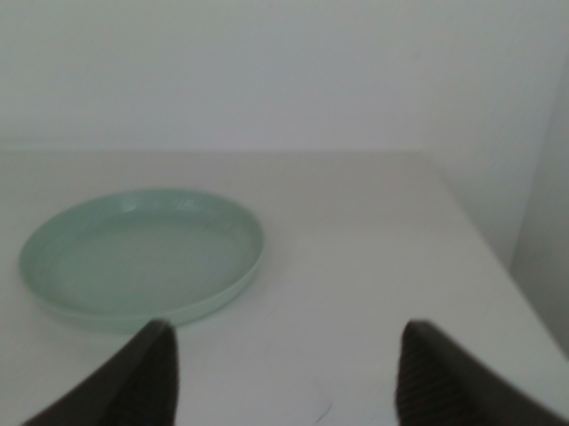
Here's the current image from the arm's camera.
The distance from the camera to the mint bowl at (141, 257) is 441 millimetres.
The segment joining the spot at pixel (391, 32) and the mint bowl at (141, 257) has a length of 360 millimetres.
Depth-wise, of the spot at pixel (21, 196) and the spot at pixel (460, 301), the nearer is the spot at pixel (460, 301).
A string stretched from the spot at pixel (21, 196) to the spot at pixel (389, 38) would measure 418 millimetres.
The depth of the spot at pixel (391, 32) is 586 millimetres.
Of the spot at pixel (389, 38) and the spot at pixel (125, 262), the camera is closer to the spot at pixel (125, 262).
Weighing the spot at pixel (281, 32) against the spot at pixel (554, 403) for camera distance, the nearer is the spot at pixel (554, 403).
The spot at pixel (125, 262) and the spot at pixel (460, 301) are 263 millimetres apart.
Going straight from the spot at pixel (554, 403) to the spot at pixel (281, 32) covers 432 millimetres.
